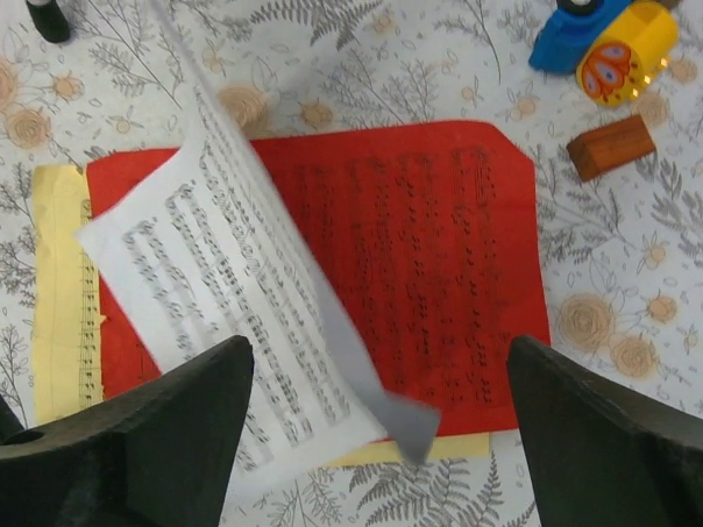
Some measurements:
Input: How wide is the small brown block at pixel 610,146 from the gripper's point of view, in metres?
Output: 0.029 m
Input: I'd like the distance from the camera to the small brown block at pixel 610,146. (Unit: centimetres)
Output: 33.5 cm
